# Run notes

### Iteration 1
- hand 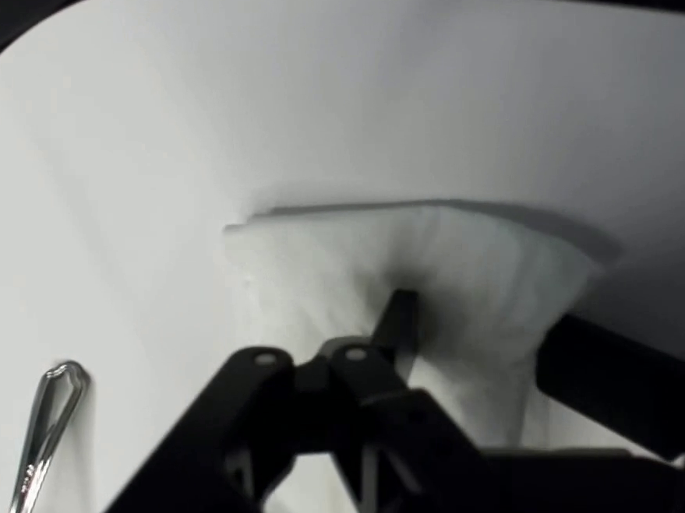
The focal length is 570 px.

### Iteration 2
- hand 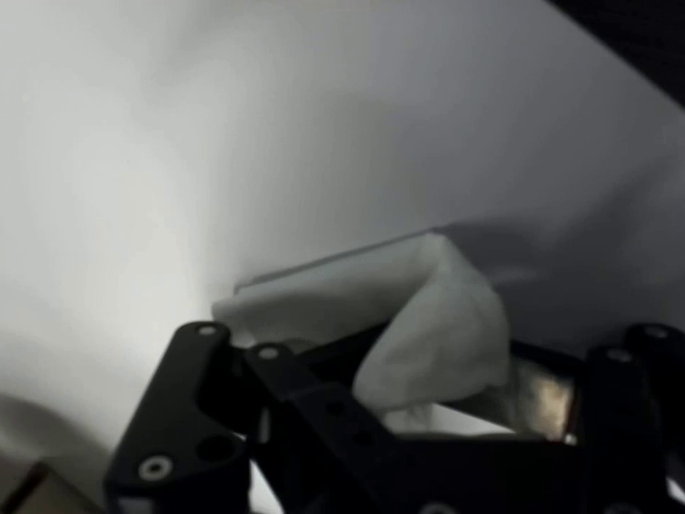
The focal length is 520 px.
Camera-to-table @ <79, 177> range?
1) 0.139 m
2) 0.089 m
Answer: 1
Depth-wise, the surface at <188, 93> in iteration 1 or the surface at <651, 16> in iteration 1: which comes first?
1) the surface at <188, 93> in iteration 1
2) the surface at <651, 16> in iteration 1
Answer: 2
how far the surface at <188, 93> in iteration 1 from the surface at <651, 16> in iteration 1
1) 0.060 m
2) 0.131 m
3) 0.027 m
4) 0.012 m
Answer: 2
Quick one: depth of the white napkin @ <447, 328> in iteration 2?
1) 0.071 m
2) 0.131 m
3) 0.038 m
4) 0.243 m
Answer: 2
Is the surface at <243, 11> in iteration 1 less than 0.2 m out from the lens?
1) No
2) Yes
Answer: 2
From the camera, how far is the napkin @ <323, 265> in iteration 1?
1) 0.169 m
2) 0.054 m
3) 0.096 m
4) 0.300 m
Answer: 1
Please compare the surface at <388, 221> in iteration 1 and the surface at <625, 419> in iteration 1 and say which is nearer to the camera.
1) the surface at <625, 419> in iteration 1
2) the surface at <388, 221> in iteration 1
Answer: 1
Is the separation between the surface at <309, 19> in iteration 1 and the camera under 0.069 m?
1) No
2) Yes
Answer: 1
